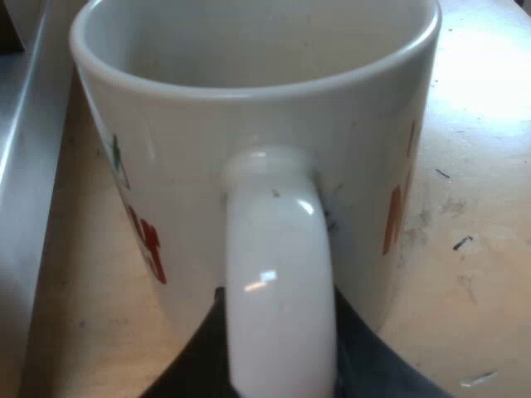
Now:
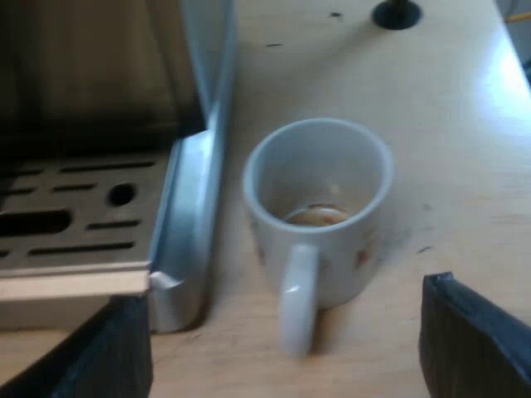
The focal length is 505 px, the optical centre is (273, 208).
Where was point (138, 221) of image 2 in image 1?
out of view
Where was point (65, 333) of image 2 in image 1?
out of view
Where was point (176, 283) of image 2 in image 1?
out of view
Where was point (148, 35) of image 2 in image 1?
out of view
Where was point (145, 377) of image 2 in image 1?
on the gripper
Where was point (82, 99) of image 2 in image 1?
out of view
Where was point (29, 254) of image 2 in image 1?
out of view
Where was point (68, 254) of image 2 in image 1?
out of view
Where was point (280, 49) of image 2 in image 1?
out of view
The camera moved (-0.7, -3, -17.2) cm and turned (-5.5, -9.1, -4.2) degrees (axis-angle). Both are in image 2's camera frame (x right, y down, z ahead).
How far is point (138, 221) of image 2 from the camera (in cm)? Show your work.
Same point in image 1: out of view, so can't triangulate
Depth ≈ 32.3 cm
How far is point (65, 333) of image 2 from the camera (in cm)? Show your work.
Same point in image 1: out of view, so can't triangulate
Depth ≈ 34.4 cm
